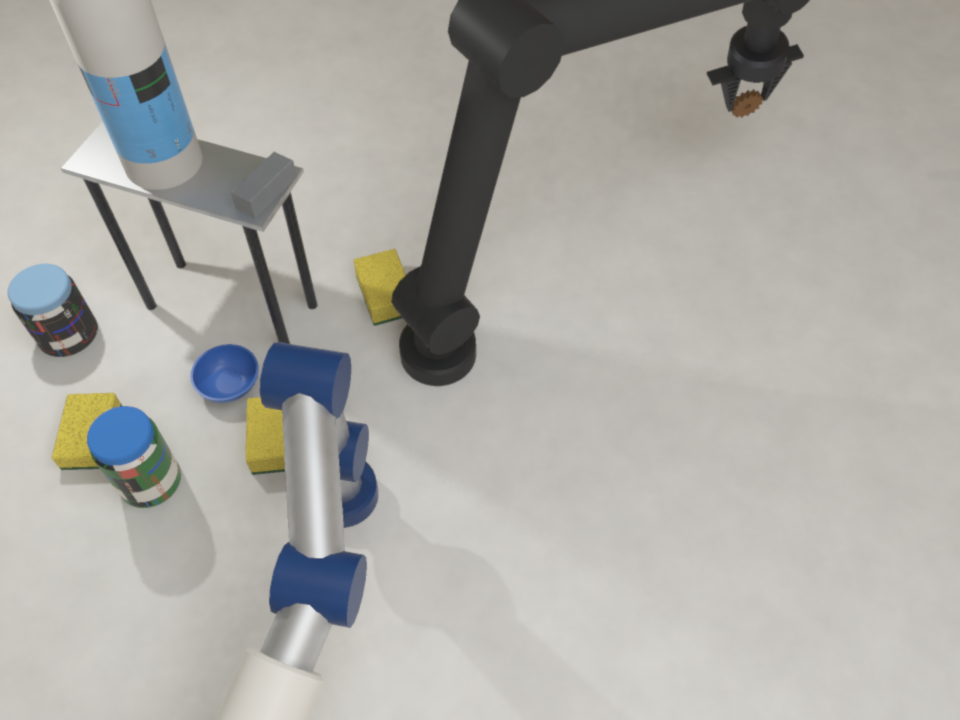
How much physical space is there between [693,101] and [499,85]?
747 millimetres

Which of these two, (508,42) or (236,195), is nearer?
(508,42)

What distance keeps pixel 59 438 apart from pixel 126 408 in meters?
0.145

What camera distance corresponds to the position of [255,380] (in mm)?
1166

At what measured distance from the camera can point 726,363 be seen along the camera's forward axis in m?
1.216

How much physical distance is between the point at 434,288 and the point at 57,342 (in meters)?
0.509

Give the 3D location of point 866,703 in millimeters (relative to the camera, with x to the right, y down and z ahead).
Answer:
(410, 364, 975)

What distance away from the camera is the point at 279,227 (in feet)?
4.426

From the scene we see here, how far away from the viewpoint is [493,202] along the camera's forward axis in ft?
4.520

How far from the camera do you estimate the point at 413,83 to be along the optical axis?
5.013ft

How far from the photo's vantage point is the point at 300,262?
1182 mm

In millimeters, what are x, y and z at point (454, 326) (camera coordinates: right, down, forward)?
(-31, -40, 1110)

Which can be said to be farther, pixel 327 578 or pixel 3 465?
pixel 3 465

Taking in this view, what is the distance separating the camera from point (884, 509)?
3.607 ft

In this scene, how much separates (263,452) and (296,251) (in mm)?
258

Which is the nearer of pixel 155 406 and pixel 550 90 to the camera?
pixel 155 406

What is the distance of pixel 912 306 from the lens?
1.270 m
